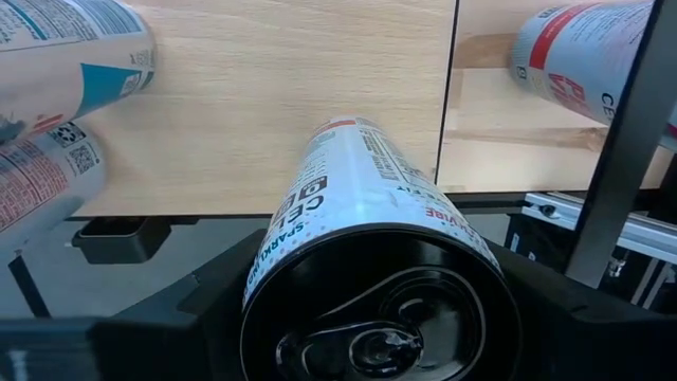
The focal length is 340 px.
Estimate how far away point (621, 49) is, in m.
0.146
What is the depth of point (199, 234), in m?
0.286
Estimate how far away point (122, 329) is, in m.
0.041
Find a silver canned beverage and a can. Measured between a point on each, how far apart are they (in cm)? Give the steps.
Silver canned beverage: at (53, 163), depth ~ 17.6 cm
Can: at (377, 301), depth ~ 6.9 cm
Offset in the image plane ~ 15.8 cm
Depth offset = 17.6 - 6.9 = 10.7 cm
Total distance = sqrt(offset in the image plane**2 + depth offset**2) = sqrt(15.8**2 + 10.7**2) = 19.1 cm
